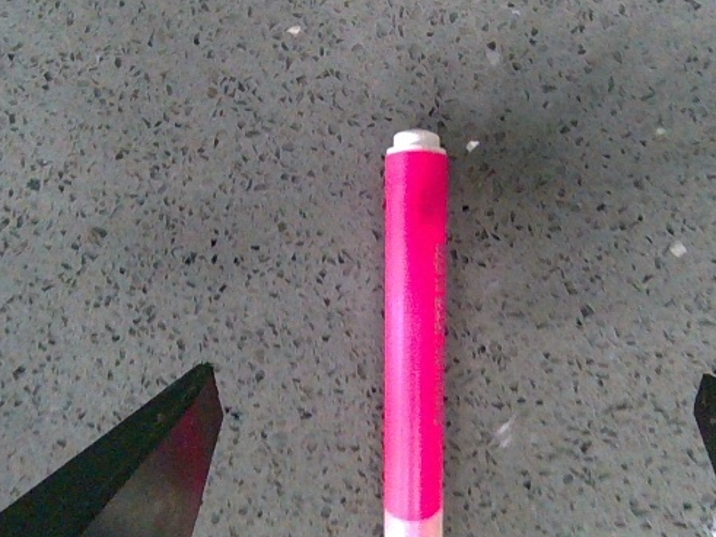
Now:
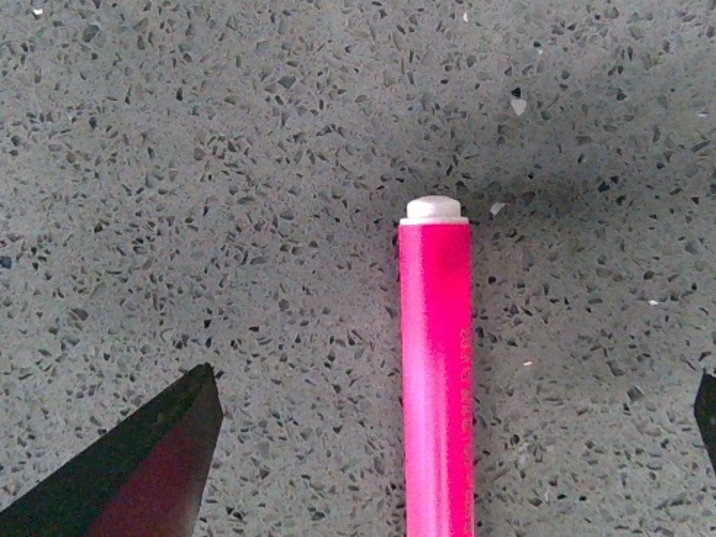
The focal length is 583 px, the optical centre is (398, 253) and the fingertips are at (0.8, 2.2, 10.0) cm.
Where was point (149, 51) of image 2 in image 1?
[171, 1]
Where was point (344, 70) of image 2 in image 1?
[343, 22]
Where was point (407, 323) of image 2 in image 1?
[390, 243]
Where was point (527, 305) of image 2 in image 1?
[495, 231]
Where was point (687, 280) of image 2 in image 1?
[634, 212]
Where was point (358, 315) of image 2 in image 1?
[347, 237]
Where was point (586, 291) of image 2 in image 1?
[547, 219]
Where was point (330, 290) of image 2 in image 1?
[324, 214]
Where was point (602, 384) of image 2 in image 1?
[559, 301]
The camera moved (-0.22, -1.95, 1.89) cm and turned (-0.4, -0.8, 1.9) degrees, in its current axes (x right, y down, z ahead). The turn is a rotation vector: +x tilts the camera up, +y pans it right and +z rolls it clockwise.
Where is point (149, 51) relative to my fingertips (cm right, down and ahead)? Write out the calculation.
Match in image 1: (171, 1)
Lens distortion: small
Without the rotation = (171, 1) rotated by (0.4, 0.8, -1.9) degrees = (171, 5)
Parallax in y = 5 - 51 = -46 px
Pixels from centre = 5 - 253 = -248 px
Depth = (focal length * move down - pixels from centre * move ahead) / parallax = (583 * (-1.95) - (-248) * 1.89) / (-46) = (-1136.85 - (-468.72)) / (-46) = -668.13 / (-46) = 14.5 cm
Right of the camera = (x - centre x) * depth / focal length = (149 - 398) * 14.5 / 583 = -6.2 cm
Down from the camera = (y - centre y) * depth / focal length = (51 - 253) * 14.5 / 583 = -5.0 cm
From the fingertips = (right, down, depth) - fingertips = (-6.2, -5.0, 14.5) - (0.8, 2.2, 10.0) = (-7.0, -7.2, 4.5) cm
Between the fingers? no
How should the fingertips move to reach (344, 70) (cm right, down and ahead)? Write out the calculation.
Match in image 1: (343, 22)
Lens distortion: small
Without the rotation = (343, 22) rotated by (0.4, 0.8, -1.9) degrees = (343, 19)
Parallax in y = 19 - 70 = -51 px
Pixels from centre = 19 - 253 = -234 px
Depth = (focal length * move down - pixels from centre * move ahead) / parallax = (583 * (-1.95) - (-234) * 1.89) / (-51) = (-1136.85 - (-442.26)) / (-51) = -694.59 / (-51) = 13.6 cm
Right of the camera = (x - centre x) * depth / focal length = (344 - 398) * 13.6 / 583 = -1.3 cm
Down from the camera = (y - centre y) * depth / focal length = (70 - 253) * 13.6 / 583 = -4.3 cm
From the fingertips = (right, down, depth) - fingertips = (-1.3, -4.3, 13.6) - (0.8, 2.2, 10.0) = (-2.1, -6.5, 3.6) cm
Between the fingers? no
